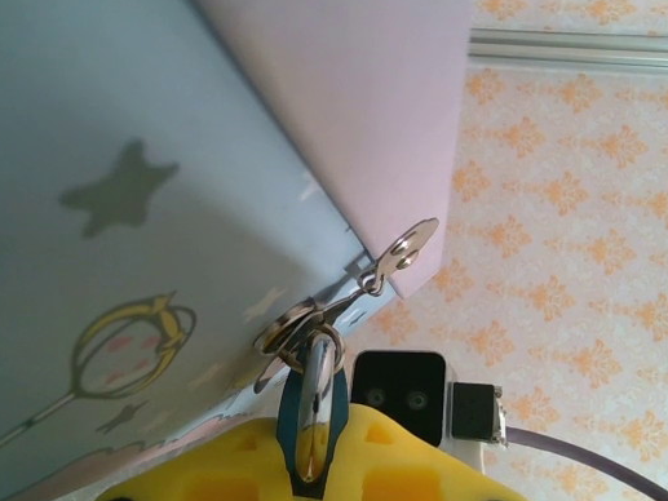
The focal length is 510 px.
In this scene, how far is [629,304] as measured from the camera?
0.649 m

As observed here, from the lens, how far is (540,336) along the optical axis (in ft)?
2.166

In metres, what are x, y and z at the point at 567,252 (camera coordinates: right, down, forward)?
(0.301, 0.003, 0.675)

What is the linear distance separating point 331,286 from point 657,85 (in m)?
0.773

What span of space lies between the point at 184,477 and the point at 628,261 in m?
0.708

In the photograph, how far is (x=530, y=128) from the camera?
0.715m

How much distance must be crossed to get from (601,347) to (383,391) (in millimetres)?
531

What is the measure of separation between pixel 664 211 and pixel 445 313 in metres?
0.300

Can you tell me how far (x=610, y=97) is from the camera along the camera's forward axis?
70.3 cm

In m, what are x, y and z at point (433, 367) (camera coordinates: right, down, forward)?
(0.042, 0.049, 0.217)

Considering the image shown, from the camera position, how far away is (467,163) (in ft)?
2.369

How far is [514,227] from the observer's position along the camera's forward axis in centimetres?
69.3

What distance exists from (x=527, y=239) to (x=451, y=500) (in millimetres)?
669

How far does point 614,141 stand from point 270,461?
74.6cm

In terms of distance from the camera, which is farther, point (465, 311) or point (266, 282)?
point (465, 311)

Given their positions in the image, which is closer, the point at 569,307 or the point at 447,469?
the point at 447,469

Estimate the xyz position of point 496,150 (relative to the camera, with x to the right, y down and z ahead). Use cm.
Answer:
(22.4, -13.8, 71.8)

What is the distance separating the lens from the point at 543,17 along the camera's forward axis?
0.680 m

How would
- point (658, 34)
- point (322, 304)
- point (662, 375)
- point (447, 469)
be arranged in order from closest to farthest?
point (447, 469) < point (322, 304) < point (662, 375) < point (658, 34)

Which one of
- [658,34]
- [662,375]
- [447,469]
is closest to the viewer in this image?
[447,469]

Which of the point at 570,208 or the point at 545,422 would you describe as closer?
the point at 545,422

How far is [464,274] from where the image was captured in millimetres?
693

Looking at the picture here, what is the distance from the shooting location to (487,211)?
0.704 m
